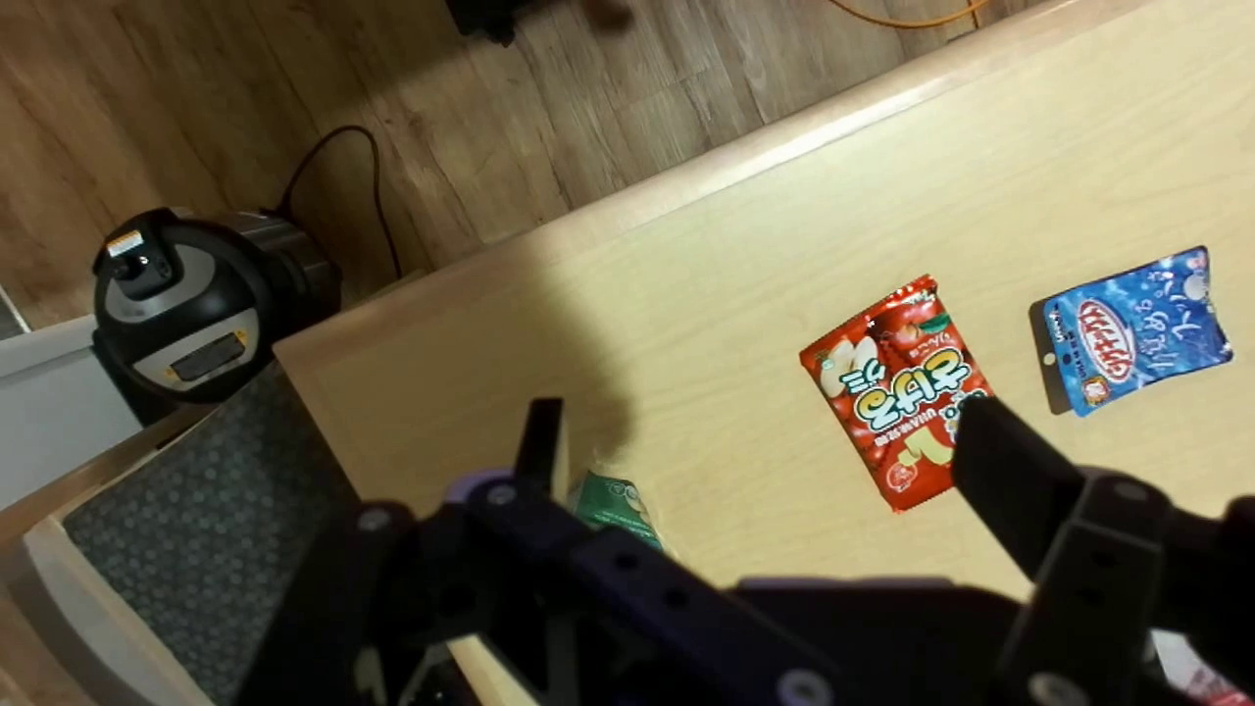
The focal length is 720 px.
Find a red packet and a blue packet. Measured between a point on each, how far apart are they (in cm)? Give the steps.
Red packet: pixel (890, 366), depth: about 48.3 cm
Blue packet: pixel (1134, 334), depth: about 48.2 cm
Difference in the image plane: about 16.4 cm
Depth difference = 48.3 - 48.2 = 0.1 cm
Distance = sqrt(difference in the image plane^2 + depth difference^2) = sqrt(16.4^2 + 0.1^2) = 16.4 cm
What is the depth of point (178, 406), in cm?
117.6
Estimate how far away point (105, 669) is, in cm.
92.9
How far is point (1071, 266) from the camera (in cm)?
48.2
